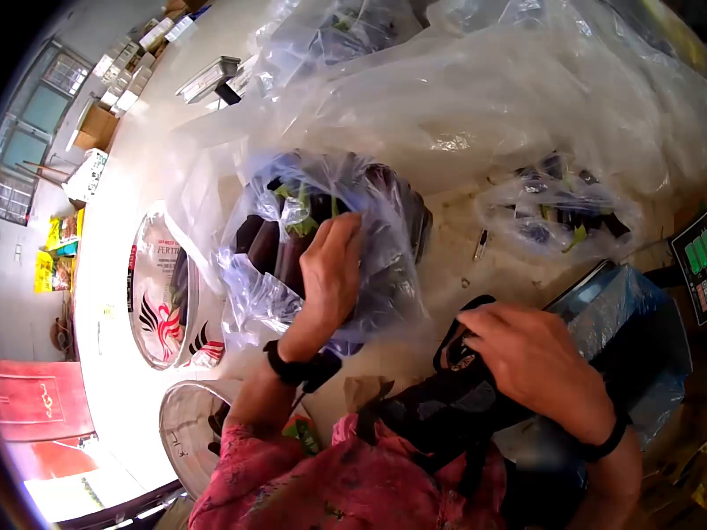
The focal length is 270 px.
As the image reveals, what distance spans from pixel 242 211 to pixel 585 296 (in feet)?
2.689

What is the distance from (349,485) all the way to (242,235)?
465 mm

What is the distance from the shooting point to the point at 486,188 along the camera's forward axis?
27.03 inches

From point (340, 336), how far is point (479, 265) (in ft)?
1.481

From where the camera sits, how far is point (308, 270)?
299 mm

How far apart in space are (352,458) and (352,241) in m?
0.273

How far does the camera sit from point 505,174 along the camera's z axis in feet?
2.118

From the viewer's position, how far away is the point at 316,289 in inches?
11.70

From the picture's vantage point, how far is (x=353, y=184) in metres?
0.395

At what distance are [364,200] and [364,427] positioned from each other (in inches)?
13.54

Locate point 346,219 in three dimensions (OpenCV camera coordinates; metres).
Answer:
(-0.009, -0.051, 0.303)

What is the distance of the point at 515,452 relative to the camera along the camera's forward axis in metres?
0.517

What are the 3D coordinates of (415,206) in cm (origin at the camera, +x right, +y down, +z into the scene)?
(11.9, -11.4, 51.2)

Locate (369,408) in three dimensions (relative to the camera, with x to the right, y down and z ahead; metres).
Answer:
(0.020, 0.232, 0.396)

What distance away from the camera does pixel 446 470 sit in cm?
29.2

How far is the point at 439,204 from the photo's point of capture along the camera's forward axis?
2.369 ft

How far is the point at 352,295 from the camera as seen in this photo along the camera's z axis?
1.040 feet
